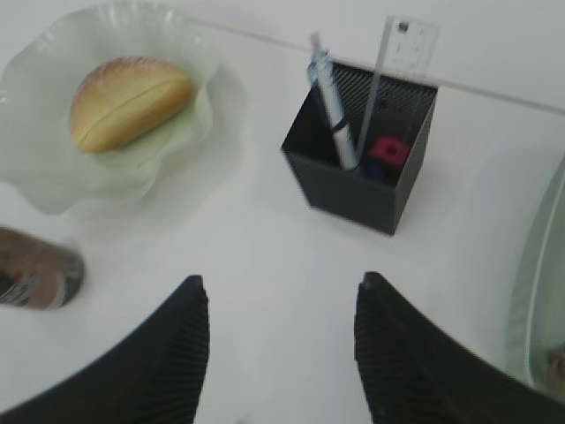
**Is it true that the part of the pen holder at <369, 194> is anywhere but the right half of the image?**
No.

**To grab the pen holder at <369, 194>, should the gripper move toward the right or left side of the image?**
Right.

